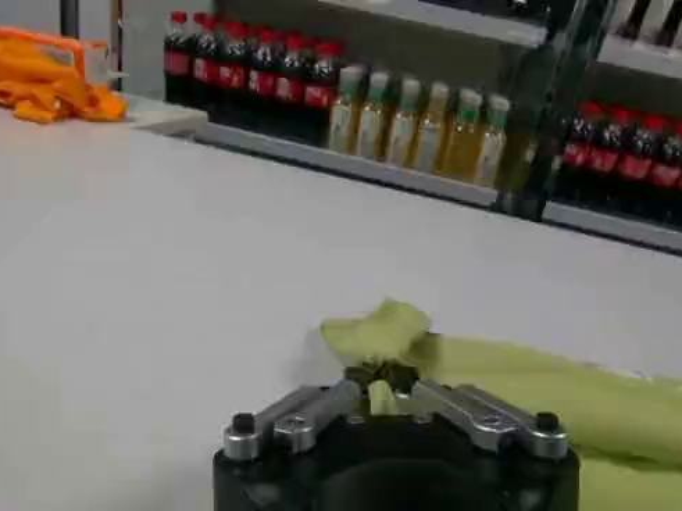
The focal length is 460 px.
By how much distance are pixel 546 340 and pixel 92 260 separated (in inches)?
12.11

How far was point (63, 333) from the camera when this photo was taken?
0.734ft

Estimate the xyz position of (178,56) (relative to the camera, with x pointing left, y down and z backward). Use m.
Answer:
(0.390, -0.479, -1.113)

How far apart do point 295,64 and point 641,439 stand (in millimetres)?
1058

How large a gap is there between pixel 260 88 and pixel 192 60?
0.18 meters

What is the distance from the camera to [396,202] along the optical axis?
1.872 feet

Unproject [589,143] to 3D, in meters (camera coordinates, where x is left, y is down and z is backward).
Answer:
(-0.579, -0.261, -1.051)

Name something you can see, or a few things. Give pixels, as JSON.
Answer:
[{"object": "T-shirt", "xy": [575, 401]}]

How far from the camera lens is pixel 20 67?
63.8cm

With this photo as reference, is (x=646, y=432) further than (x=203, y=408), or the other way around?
(x=646, y=432)

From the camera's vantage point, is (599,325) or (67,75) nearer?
(599,325)

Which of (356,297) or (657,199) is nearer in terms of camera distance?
(356,297)

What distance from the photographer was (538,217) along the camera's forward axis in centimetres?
101.2

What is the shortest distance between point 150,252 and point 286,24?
121.7cm

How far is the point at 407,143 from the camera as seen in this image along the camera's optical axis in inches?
43.61

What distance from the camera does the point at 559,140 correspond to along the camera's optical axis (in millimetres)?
953

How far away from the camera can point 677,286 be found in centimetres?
48.7

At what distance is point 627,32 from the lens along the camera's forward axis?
1000 mm
